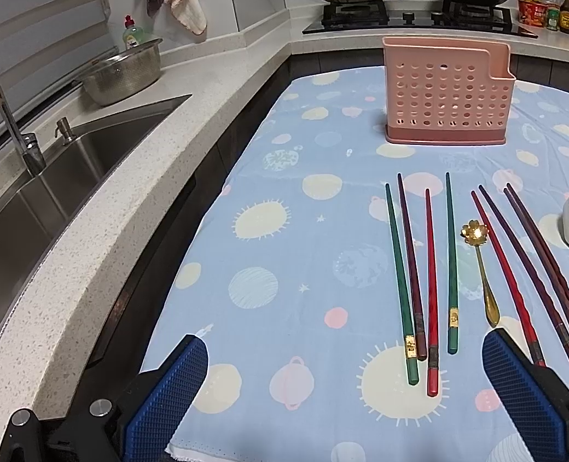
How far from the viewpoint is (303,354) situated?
0.835 feet

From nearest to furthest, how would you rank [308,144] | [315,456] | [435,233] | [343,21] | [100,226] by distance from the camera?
[315,456], [435,233], [100,226], [308,144], [343,21]

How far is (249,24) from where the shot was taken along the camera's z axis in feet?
3.035

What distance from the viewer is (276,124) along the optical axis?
556 mm

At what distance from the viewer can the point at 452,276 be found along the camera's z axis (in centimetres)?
27.1

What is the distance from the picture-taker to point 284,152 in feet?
1.576

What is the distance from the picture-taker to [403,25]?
841mm

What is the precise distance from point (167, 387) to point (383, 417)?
0.175m

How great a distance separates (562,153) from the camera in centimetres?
36.7

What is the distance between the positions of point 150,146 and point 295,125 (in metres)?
0.234

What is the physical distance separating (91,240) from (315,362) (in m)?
0.264

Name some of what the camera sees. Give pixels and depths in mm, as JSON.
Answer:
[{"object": "pink holder", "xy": [447, 97], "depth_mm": 383}]

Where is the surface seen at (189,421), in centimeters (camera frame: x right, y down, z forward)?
(-8.2, 14.8, 22.9)

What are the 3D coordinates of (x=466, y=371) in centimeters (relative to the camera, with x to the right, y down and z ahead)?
(13.1, 10.6, 20.8)

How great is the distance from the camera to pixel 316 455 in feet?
0.630

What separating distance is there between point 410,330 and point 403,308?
0.075ft

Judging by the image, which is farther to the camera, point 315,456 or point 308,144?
point 308,144

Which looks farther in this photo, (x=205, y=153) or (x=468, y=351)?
(x=205, y=153)
